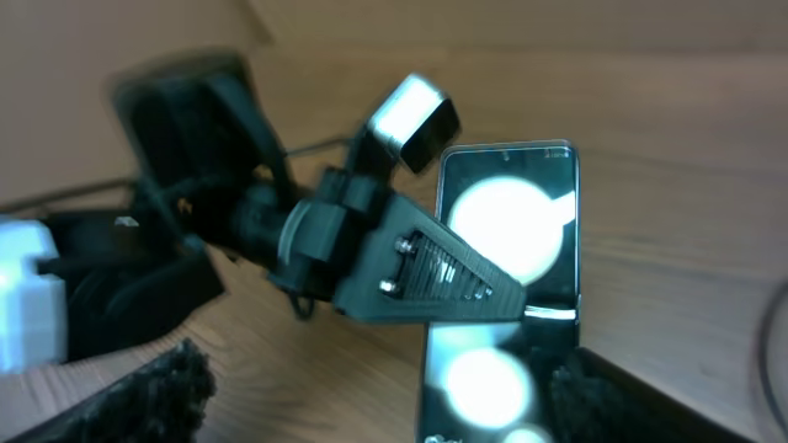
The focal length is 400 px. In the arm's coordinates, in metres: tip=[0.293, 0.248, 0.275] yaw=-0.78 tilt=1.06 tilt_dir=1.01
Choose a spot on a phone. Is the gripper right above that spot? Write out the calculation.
Phone: pixel (507, 182)
Where the gripper would land: (478, 422)
Gap right in the image ≈ 0.032 m
Gap up in the image ≈ 0.118 m
Image right, in the arm's axes = (cos(yaw), sin(yaw)) = (cos(-0.78), sin(-0.78)) = (0.711, -0.703)
Image up, in the arm's axes = (-sin(yaw), cos(yaw)) = (0.703, 0.711)
Move = gap right × image right + gap up × image up = 0.032 × (0.711, -0.703) + 0.118 × (0.703, 0.711) = (0.106, 0.061) m
New position = tip + move = (0.293, 0.248) + (0.106, 0.061) = (0.399, 0.309) m
Distance to move = √(0.106² + 0.061²) = 0.122 m
Lined up (within 0.02 m)? 0.122 ≥ 0.02, so no
